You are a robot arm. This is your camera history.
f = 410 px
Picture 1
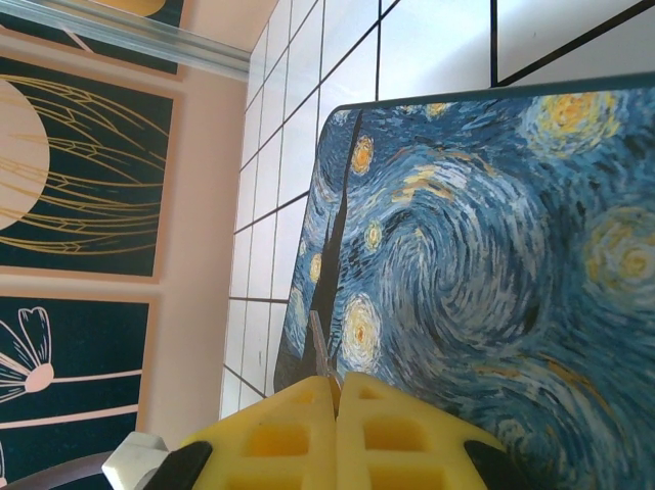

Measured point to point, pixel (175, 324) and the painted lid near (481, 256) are 25.5 inches apart.
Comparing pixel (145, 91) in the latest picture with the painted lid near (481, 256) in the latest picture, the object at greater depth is pixel (145, 91) in the latest picture.
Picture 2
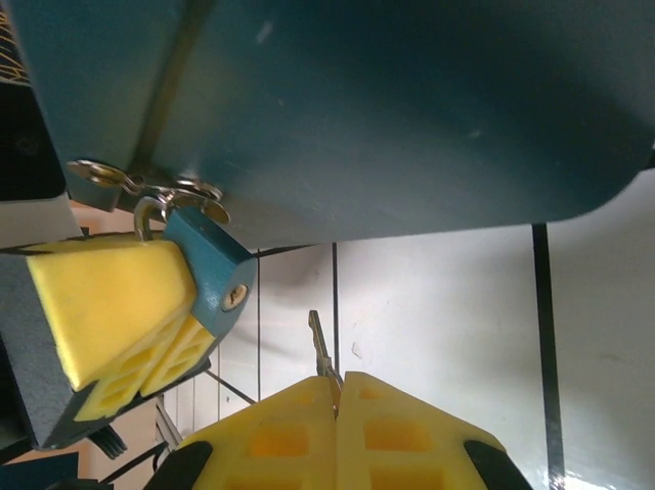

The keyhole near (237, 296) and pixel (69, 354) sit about 1.6 inches from each other.
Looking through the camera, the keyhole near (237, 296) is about 4.1 inches away.
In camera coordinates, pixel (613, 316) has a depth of 3.3 inches.
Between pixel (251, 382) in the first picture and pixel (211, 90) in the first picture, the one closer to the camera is pixel (251, 382) in the first picture.
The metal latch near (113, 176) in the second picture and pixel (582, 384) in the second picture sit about 4.7 inches from each other.
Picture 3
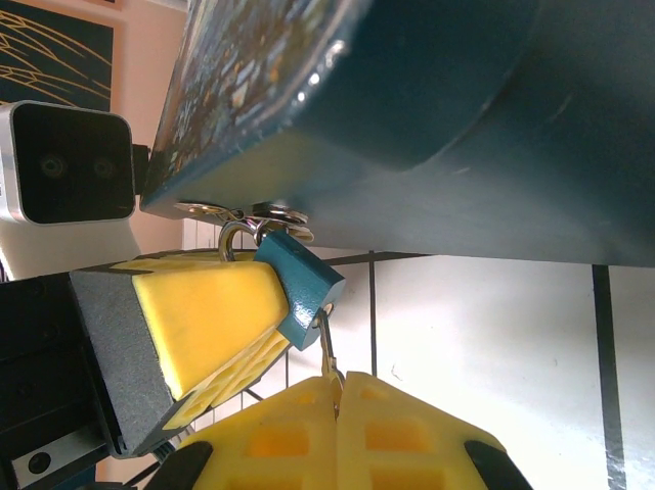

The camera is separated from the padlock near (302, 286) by 4.1 inches.
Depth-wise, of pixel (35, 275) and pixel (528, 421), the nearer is pixel (528, 421).
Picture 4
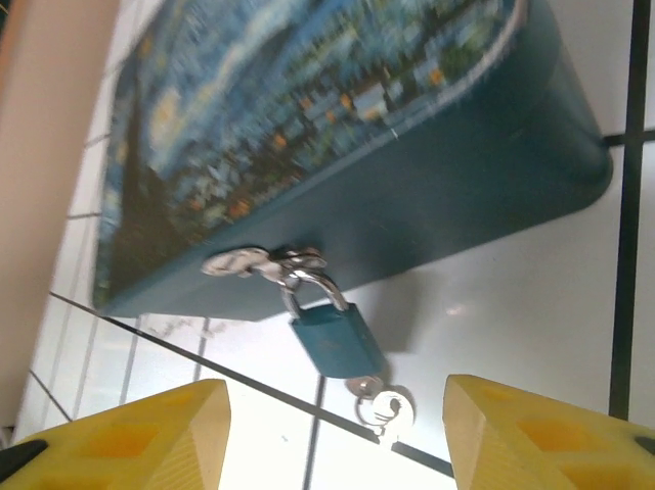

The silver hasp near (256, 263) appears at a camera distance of 4.4 inches.
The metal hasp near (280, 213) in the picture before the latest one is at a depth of 3.9 inches.
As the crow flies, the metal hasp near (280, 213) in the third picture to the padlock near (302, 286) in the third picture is 0.8 inches.
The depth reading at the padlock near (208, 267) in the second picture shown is 3.8 inches.
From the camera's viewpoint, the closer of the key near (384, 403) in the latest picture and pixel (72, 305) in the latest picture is the key near (384, 403) in the latest picture.
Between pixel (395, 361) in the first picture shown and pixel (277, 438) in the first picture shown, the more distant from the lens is pixel (395, 361) in the first picture shown.
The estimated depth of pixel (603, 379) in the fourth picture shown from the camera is 4.0 inches.
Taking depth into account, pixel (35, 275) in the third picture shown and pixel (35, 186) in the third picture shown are 1.4 inches apart.
